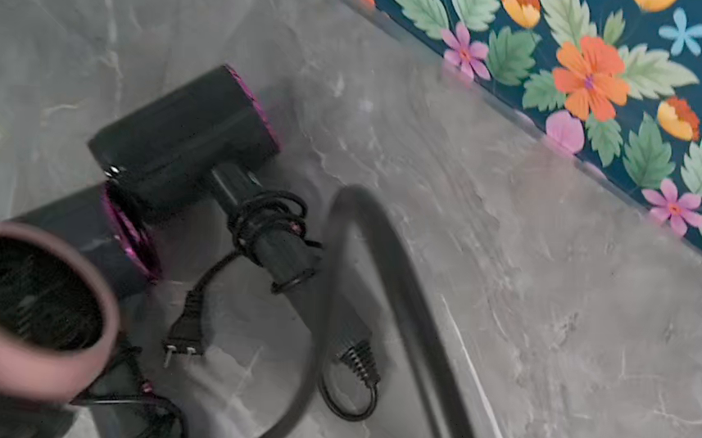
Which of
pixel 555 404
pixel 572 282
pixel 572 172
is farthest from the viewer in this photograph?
pixel 572 172

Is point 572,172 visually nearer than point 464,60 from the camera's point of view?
Yes

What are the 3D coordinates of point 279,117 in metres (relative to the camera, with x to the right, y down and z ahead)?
(-0.057, -0.085, 0.532)

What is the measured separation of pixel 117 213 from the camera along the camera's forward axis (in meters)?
0.42

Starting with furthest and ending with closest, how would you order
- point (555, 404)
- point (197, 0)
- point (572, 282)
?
point (197, 0) > point (572, 282) > point (555, 404)

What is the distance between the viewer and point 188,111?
45.0 cm

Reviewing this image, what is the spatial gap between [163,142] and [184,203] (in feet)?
0.15

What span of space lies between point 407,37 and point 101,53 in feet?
0.91

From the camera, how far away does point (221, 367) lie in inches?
17.23

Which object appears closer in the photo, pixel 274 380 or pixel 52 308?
pixel 52 308

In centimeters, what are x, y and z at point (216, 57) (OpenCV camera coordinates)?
(-11.5, -13.9, 56.3)

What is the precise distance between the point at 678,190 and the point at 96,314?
422 millimetres

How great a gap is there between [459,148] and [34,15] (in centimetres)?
40.2

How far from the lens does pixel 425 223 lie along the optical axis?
477mm

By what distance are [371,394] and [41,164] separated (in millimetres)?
325

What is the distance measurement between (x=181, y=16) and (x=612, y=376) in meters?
0.50

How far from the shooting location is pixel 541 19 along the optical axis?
0.42 m

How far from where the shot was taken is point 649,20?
0.35m

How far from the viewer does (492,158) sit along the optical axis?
499mm

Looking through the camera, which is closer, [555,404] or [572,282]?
[555,404]

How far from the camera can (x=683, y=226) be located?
17.60 inches

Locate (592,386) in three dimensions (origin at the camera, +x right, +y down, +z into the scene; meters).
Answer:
(0.194, 0.125, 0.407)

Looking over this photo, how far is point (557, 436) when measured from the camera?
393 millimetres
